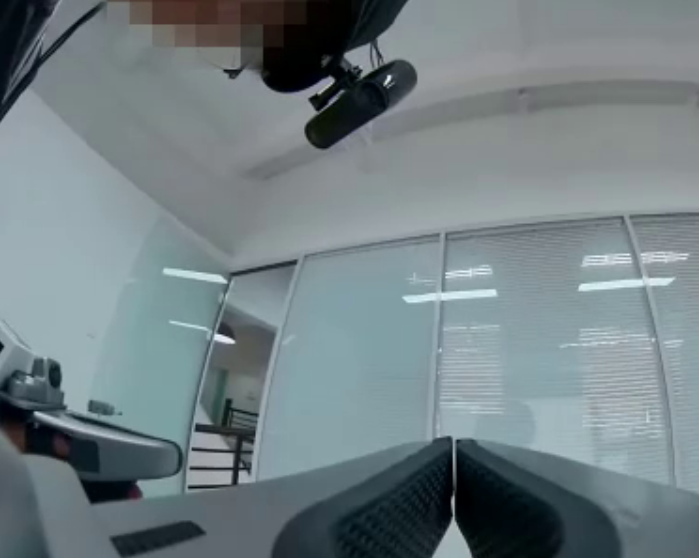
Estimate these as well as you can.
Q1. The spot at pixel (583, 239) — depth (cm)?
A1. ~110.1 cm.

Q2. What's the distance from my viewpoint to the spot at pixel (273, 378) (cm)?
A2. ~178.0 cm.

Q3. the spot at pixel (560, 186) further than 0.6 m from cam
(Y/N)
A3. Y.

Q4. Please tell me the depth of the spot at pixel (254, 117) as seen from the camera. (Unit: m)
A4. ~2.475 m.

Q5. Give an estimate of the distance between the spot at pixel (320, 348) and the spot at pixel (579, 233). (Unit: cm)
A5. ~158.6 cm.

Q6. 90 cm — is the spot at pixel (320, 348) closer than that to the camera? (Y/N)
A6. N.

